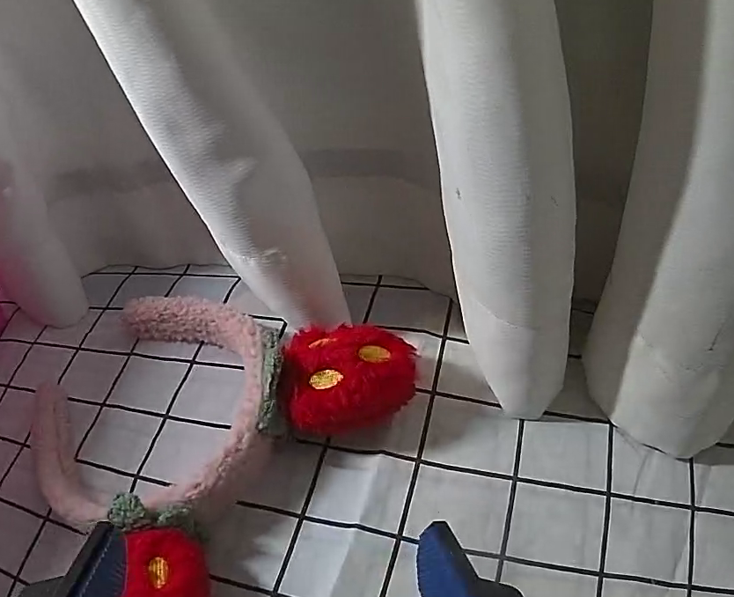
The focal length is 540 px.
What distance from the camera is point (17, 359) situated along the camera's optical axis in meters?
0.330

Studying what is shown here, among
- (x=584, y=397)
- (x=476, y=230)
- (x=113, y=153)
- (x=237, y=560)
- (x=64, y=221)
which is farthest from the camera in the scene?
(x=64, y=221)

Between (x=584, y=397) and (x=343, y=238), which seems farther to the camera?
(x=343, y=238)

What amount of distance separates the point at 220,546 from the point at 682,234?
0.757 feet

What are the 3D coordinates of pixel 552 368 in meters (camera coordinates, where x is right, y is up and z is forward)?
(0.084, -0.028, 0.233)

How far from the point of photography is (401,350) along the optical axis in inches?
9.91

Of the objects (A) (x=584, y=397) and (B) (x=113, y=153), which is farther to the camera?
(B) (x=113, y=153)

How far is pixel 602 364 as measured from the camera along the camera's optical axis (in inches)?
9.54

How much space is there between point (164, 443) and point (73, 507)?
0.063 meters

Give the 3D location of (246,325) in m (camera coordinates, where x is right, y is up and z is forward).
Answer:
(-0.062, -0.013, 0.277)

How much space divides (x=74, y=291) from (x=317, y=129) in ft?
0.678

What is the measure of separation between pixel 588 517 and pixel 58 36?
375mm

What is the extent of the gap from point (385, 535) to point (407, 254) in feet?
0.535

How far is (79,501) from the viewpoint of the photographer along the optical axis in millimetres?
221

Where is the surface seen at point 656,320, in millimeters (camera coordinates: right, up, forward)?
(114, -3, 191)

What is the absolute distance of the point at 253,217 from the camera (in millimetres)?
244

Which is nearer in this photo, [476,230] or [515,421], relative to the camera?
[476,230]

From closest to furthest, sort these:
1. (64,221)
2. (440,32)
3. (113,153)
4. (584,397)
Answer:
(440,32)
(584,397)
(113,153)
(64,221)

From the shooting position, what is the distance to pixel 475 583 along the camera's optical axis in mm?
89

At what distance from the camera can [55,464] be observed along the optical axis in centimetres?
24.2

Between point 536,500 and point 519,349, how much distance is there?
0.070 m

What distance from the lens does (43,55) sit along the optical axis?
0.265 metres

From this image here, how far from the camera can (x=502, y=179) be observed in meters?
0.169
